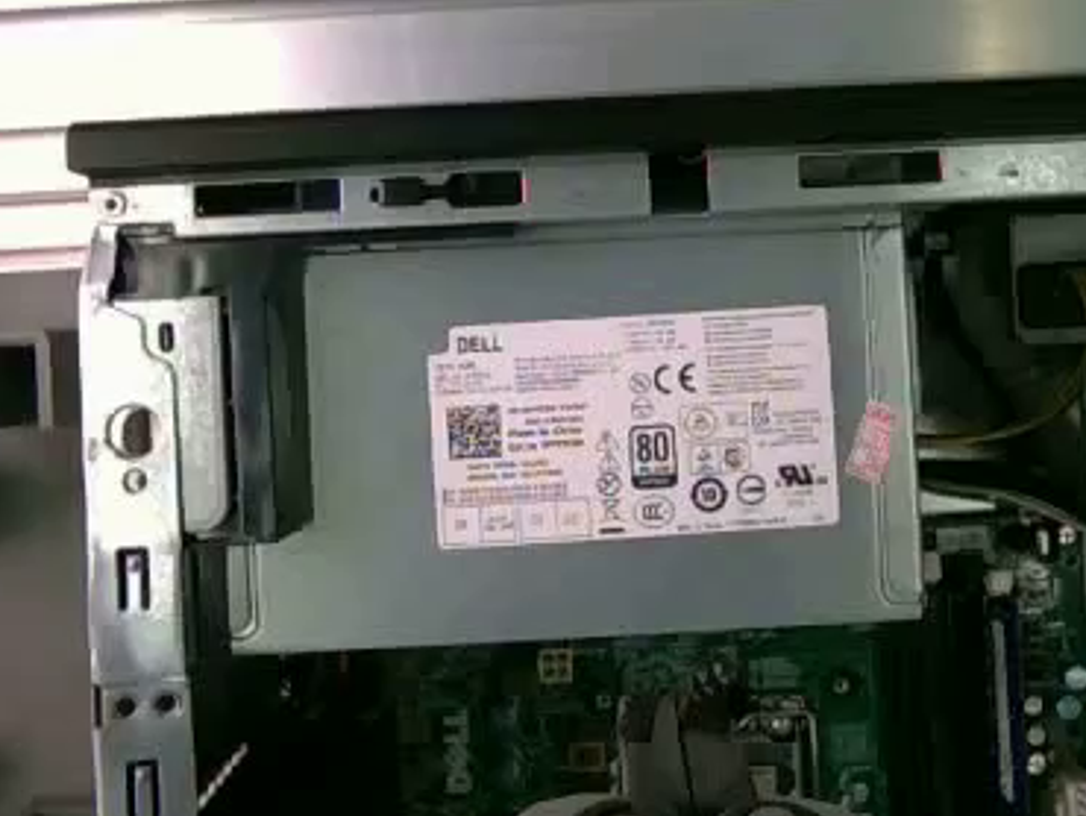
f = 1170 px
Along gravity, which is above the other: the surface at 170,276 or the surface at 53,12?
The surface at 170,276.

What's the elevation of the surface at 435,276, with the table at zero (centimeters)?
15.5 cm.

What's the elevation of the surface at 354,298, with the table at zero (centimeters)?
15.5 cm.

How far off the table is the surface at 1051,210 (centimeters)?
15.7 cm.

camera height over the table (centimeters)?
37.7 cm.

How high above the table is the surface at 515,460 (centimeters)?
15.4 cm.

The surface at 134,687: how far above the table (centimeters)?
16.6 cm.

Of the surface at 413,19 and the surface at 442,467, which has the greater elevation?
The surface at 442,467.

